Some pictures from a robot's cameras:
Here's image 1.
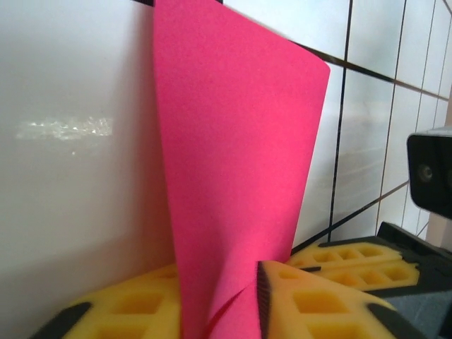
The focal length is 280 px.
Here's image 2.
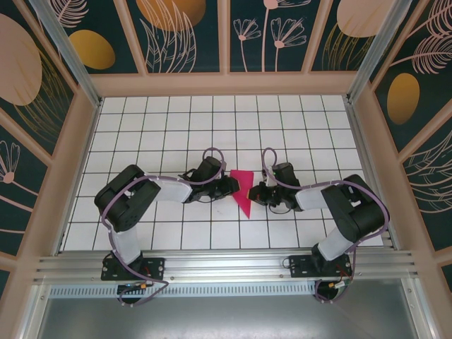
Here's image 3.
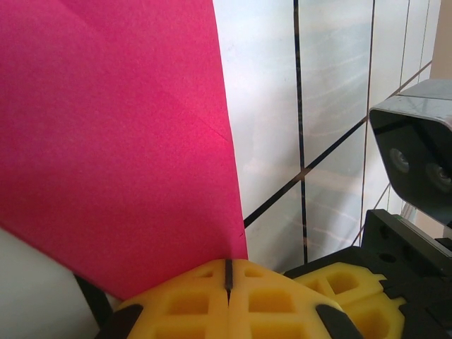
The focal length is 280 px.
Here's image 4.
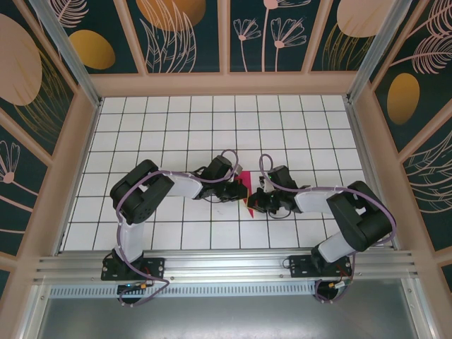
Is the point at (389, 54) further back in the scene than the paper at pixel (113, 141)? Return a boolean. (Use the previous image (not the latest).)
true
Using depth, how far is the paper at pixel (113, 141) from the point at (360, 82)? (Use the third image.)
6.6 inches
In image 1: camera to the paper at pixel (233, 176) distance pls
3.8 inches
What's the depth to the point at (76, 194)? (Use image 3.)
2.2 inches
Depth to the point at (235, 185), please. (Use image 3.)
3.6 inches
